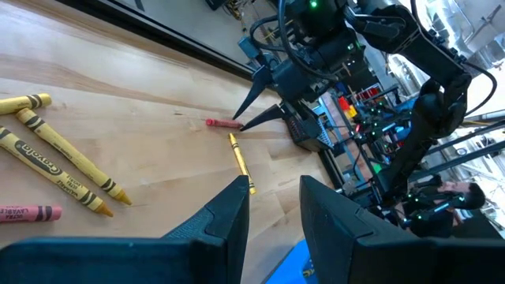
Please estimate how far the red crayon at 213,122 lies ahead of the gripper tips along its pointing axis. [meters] 0.25 m
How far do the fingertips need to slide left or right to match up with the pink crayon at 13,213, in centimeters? left 14 cm
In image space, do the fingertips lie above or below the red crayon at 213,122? below
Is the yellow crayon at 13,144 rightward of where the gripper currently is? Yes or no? no
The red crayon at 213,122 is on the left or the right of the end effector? left
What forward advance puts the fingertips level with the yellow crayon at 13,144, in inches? 2 in
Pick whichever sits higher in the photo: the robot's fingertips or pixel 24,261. the robot's fingertips
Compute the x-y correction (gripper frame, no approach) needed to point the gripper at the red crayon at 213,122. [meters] left 0.07 m, down 0.04 m
